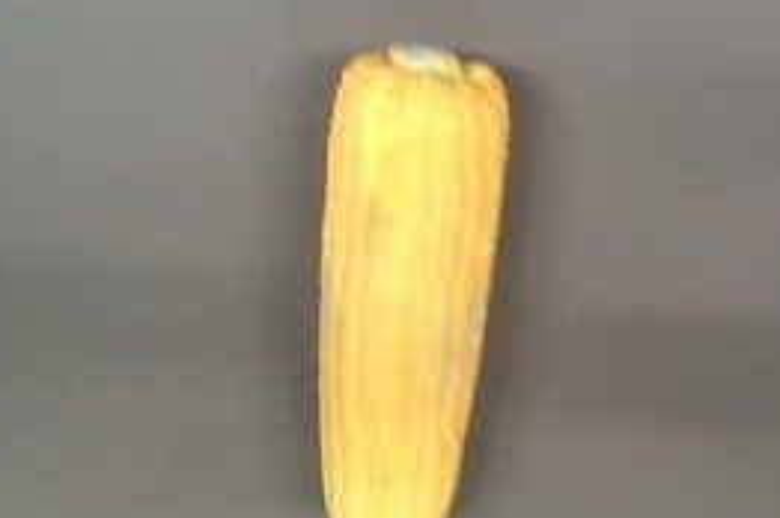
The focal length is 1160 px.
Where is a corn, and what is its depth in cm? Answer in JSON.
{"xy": [421, 117], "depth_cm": 31.6}
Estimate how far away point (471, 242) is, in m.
0.329
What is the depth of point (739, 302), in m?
0.371
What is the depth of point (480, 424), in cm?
38.2
